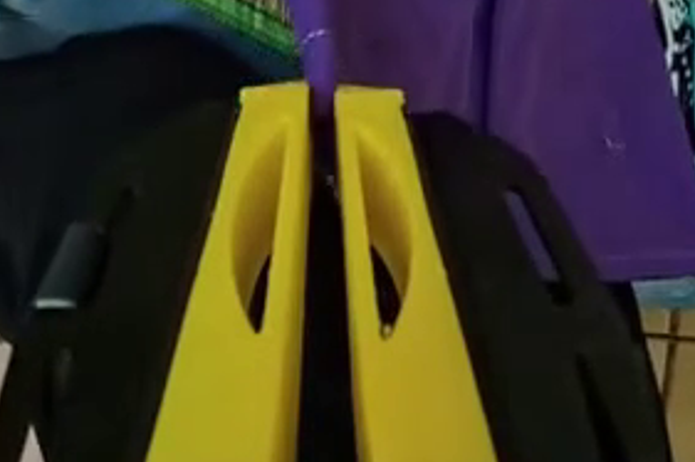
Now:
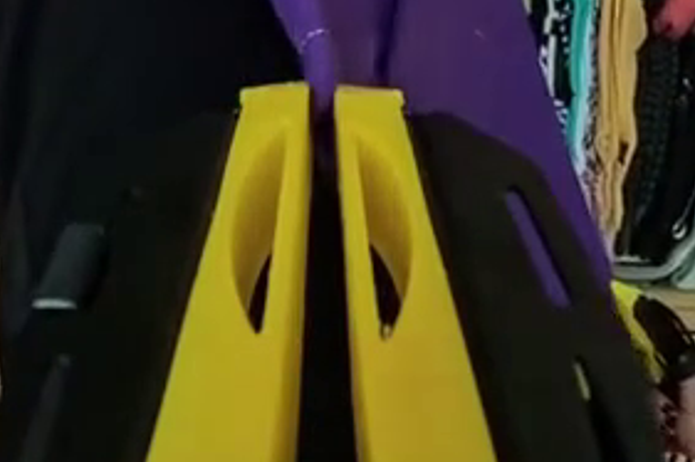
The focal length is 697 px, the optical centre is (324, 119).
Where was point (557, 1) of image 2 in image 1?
[677, 30]
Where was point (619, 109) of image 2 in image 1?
out of view
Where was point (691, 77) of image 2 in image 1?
out of view
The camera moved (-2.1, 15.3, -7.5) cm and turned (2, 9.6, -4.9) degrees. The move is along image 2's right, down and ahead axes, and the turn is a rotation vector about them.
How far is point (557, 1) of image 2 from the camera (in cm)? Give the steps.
Match in image 1: (677, 30)
Lens distortion: too large to triangulate
Depth by eye ≈ 119.3 cm
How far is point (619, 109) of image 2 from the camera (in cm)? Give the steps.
Match in image 1: out of view, so can't triangulate
Depth by eye ≈ 109.8 cm
